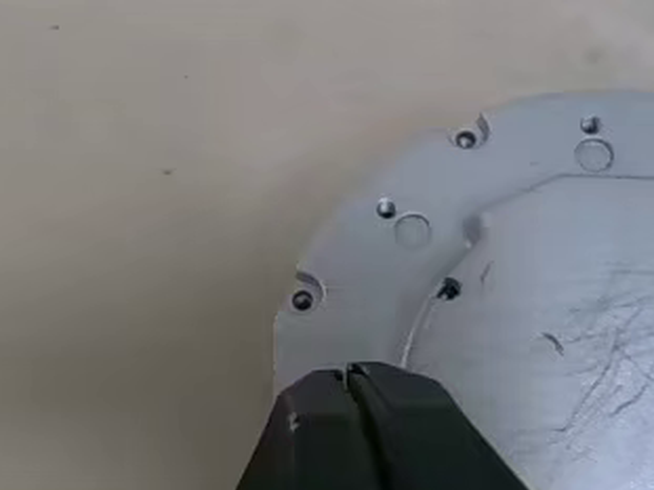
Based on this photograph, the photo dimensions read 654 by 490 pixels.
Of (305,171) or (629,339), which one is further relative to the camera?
(305,171)

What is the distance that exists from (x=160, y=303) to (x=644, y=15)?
0.433 feet

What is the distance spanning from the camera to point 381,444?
7.4 cm

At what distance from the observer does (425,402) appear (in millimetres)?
83

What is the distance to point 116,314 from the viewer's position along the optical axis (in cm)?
13.4

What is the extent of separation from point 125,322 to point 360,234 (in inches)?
1.65

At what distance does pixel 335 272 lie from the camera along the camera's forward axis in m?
0.121

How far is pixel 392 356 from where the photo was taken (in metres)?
0.113

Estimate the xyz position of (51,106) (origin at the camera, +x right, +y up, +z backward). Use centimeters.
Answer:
(-5.0, 2.5, -15.0)

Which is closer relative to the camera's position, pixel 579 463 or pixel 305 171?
pixel 579 463

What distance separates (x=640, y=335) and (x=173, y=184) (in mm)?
80

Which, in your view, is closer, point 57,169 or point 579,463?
point 579,463

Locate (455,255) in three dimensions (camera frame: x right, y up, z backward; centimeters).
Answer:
(1.8, -0.2, -11.8)

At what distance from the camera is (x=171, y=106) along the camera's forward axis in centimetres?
15.5

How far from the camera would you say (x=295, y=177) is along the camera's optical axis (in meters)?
0.152

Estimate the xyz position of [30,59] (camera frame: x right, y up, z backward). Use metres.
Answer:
(-0.055, 0.035, -0.153)

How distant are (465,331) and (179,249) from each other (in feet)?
0.177

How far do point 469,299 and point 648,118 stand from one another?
1.60 inches

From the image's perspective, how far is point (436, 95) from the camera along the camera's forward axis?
0.557 feet

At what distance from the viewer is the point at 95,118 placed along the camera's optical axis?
151 millimetres

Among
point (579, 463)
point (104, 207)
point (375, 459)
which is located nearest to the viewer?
point (375, 459)

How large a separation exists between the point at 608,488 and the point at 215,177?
0.272ft

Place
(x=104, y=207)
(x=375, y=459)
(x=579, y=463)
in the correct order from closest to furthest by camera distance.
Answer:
(x=375, y=459), (x=579, y=463), (x=104, y=207)
